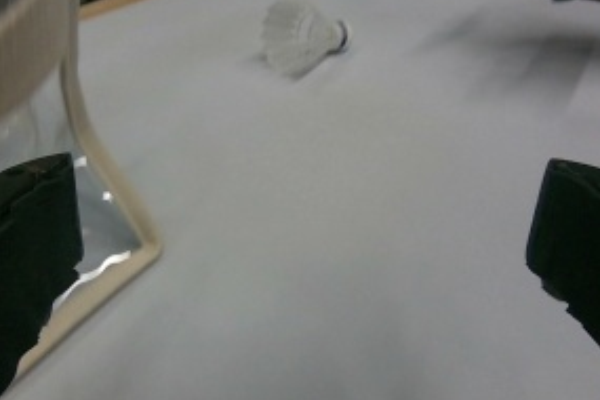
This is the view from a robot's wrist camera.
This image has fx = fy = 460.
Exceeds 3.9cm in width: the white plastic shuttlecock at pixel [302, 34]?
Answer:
Yes.
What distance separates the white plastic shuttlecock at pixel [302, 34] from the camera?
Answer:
Roughly 37.8cm.
